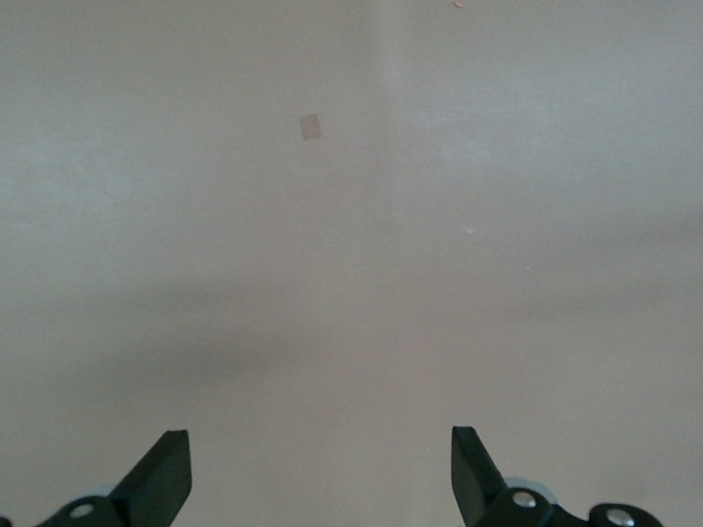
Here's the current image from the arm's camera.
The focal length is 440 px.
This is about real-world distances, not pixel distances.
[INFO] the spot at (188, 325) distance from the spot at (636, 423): 65.4 cm
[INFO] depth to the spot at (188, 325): 59.7 cm
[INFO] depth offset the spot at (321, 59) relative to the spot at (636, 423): -9.3 cm
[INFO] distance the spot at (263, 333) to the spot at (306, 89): 32.2 cm
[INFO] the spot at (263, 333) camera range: 60.1 cm
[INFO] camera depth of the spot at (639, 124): 56.5 cm
